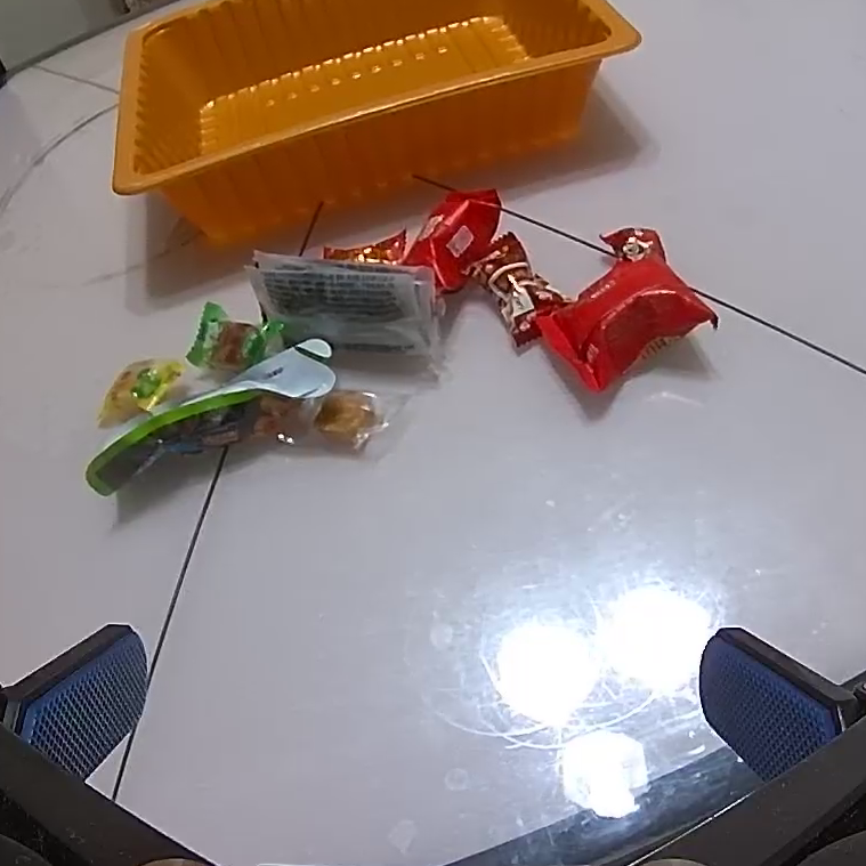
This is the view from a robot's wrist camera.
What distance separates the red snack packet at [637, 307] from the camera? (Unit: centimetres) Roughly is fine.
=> 33 cm
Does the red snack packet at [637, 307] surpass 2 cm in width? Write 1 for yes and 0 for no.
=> 1
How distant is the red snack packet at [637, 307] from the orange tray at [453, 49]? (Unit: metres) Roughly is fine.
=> 0.29 m
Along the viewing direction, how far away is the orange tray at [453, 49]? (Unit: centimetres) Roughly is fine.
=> 53 cm
